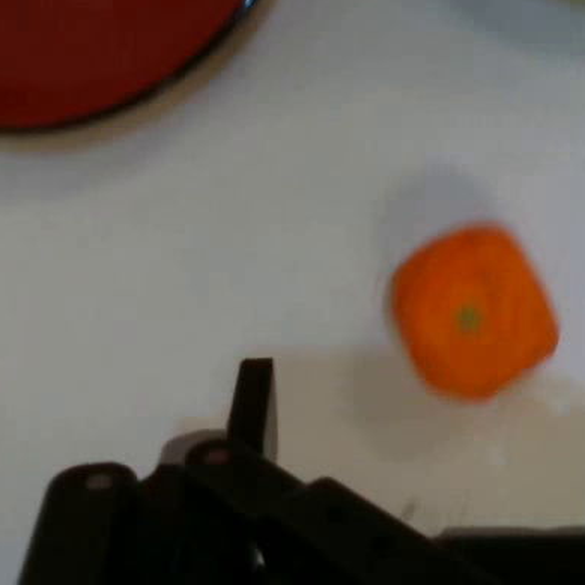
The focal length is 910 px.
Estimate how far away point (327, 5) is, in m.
0.387
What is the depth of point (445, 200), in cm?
36.8
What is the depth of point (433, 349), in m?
0.316
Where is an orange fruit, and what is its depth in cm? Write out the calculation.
Location: (471, 306)
Edge pixels: (407, 345), (537, 280)
Span in pixels = √((537 - 407)² + (345 - 280)²) = 145 px
Actual span ≈ 5.3 cm
Distance from the camera = focal length · actual span / span in pixels = 910 · 5.3 / 145 = 33.3 cm
